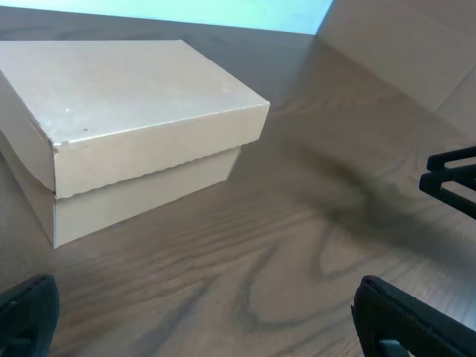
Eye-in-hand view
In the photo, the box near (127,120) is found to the left of the gripper.
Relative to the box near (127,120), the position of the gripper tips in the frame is lower.
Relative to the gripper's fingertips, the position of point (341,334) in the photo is lower.
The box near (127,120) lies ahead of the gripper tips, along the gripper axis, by 13.5 cm.
